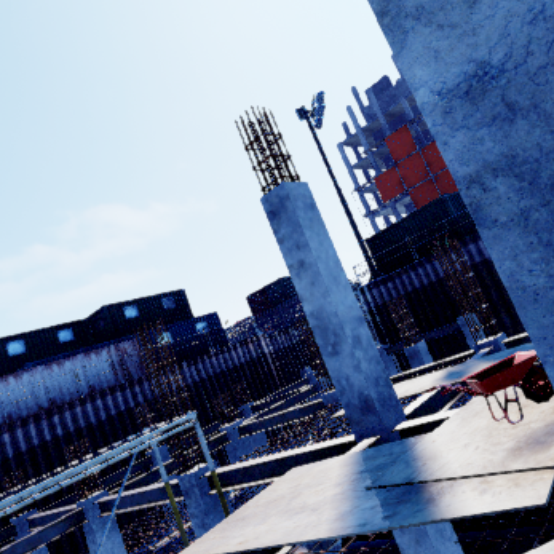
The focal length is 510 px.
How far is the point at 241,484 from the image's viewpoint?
1040cm

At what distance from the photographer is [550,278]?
3.68ft

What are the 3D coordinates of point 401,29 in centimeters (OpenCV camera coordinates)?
(33, -65, 126)

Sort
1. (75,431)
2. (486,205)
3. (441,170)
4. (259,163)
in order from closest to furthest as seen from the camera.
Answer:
(486,205) < (259,163) < (75,431) < (441,170)

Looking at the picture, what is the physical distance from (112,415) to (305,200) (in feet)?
67.6

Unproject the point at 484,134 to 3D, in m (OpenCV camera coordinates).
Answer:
(0.50, -0.34, 1.16)

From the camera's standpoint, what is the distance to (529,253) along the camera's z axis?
1.14 m

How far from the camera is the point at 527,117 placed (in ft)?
3.58

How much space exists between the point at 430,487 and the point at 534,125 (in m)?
4.35

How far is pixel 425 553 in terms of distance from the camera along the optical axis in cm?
745

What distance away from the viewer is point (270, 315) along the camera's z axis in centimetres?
4999

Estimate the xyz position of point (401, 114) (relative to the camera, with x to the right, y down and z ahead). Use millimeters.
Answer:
(18307, -23871, 71253)

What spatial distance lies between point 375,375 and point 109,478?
15.6 meters

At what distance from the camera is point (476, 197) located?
120 centimetres

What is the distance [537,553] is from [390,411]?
484cm

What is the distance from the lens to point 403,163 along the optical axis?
65881mm

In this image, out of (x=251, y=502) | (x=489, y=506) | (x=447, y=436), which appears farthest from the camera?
(x=251, y=502)

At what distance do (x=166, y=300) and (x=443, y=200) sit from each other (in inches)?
783

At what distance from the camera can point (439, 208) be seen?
25.5 m

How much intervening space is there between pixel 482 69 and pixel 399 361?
1083 inches

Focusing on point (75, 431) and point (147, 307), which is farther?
point (147, 307)

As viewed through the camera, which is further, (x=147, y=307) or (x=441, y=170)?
(x=441, y=170)

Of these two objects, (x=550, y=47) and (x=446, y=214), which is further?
(x=446, y=214)
